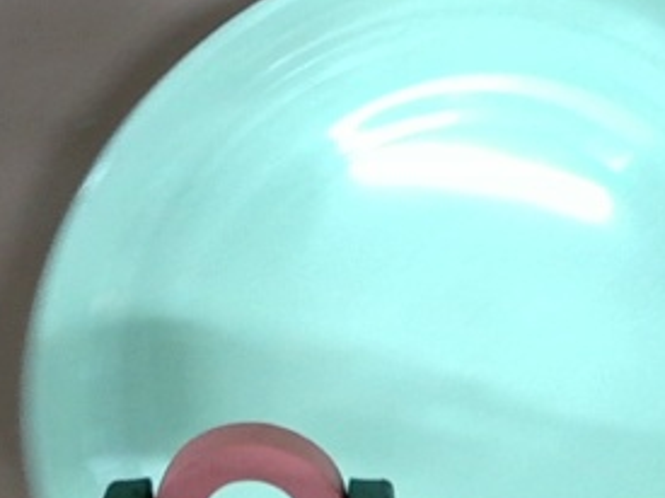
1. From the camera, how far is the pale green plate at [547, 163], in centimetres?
21.6 cm
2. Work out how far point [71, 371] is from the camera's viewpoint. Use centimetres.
19.5 cm
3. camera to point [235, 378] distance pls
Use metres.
0.215 m
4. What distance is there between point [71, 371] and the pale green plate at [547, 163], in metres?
0.115 m
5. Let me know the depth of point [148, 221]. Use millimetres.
197 mm
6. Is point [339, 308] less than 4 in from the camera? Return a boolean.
false
